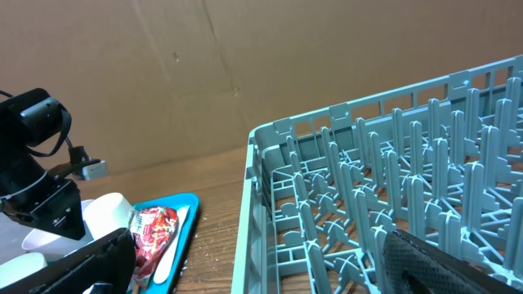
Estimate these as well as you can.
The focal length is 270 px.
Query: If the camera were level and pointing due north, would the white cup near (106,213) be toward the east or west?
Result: West.
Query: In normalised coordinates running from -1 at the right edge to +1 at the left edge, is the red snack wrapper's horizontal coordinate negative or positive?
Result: Positive.
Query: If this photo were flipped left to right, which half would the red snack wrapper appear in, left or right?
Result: Right.
